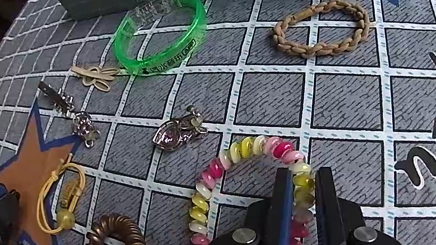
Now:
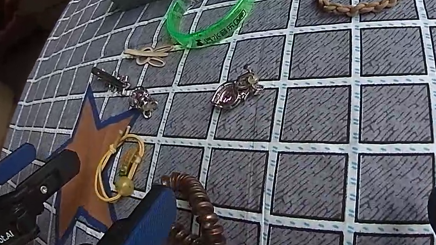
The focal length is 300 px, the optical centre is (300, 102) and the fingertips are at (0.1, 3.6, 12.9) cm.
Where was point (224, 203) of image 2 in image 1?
out of view
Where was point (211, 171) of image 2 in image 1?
[151, 215]
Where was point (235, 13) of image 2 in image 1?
[184, 42]
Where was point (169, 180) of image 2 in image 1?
[108, 220]
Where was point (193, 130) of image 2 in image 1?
[133, 168]
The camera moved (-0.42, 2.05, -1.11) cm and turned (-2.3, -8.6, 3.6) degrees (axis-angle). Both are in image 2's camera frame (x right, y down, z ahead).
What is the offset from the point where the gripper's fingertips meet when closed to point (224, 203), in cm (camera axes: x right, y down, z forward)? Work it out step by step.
Same point in image 1: out of view, so can't triangulate
Estimated depth ≈ 15.4 cm
Right of the camera ≈ -4.2 cm
Down from the camera ≈ 5.6 cm
Offset = (right, down, depth) − fingertips = (-4.2, 5.6, 15.4) − (0.1, 3.6, 12.9) = (-4.3, 2.0, 2.5) cm
Would closing now pinch that exact spot? no
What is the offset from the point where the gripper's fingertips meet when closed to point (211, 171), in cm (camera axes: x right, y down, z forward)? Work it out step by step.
Same point in image 1: (151, 215)
Lens distortion: too large to triangulate
Estimated depth ≈ 16.4 cm
Right of the camera ≈ -5.1 cm
Down from the camera ≈ 4.0 cm
Offset = (right, down, depth) − fingertips = (-5.1, 4.0, 16.4) − (0.1, 3.6, 12.9) = (-5.2, 0.4, 3.5) cm
Would closing now pinch that exact spot? no
